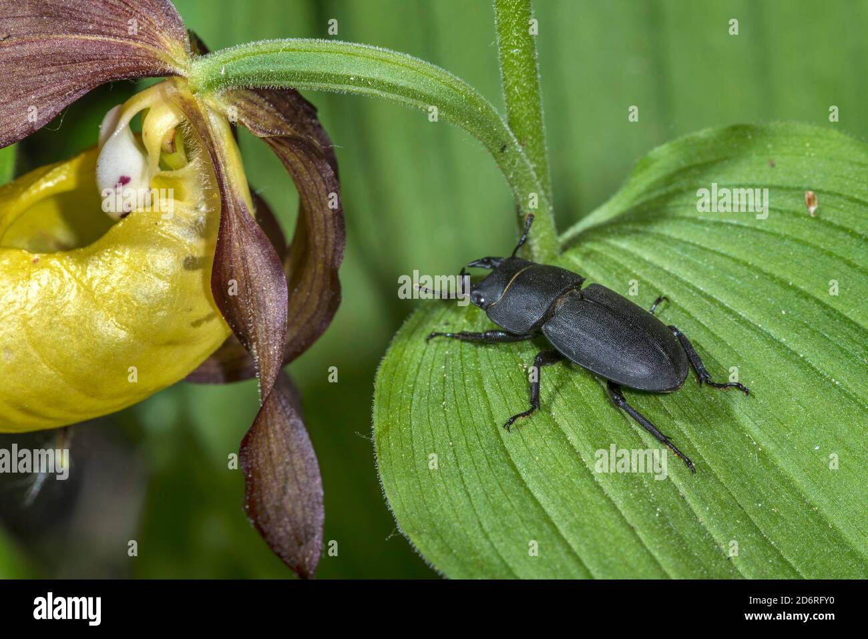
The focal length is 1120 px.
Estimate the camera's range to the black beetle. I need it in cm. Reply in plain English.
From the viewpoint of this photo, the black beetle is 9.6 cm away.
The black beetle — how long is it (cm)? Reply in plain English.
The maximum extent of the black beetle is roughly 2.7 cm.
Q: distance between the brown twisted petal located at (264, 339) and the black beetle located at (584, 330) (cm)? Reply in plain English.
The brown twisted petal located at (264, 339) and the black beetle located at (584, 330) are 2.7 cm apart.
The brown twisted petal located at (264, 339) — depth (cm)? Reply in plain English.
The brown twisted petal located at (264, 339) has a depth from the camera of 9.3 cm.
